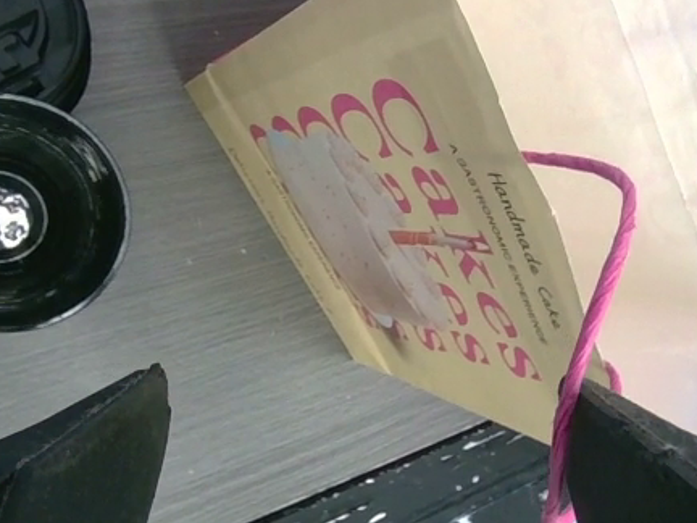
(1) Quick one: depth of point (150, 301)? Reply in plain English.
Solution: I'd say 16.4 inches.
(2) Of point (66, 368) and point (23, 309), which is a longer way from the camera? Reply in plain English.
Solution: Farther: point (66, 368)
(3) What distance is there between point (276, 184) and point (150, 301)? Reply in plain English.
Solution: roughly 4.1 inches
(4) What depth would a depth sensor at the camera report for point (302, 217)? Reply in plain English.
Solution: Point (302, 217) sits about 15.5 inches away.
